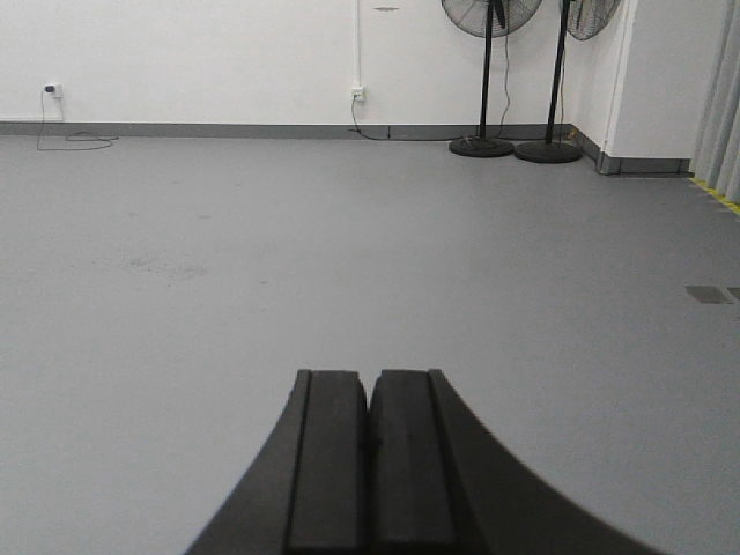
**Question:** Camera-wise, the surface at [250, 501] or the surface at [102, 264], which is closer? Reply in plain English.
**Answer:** The nearer one is the surface at [250, 501].

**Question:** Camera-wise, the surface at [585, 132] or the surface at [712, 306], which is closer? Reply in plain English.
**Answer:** The nearer one is the surface at [712, 306].

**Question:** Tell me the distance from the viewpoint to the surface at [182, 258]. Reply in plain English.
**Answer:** That's 2.25 m.

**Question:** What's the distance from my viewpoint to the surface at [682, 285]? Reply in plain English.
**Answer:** Estimated at 1.98 m.

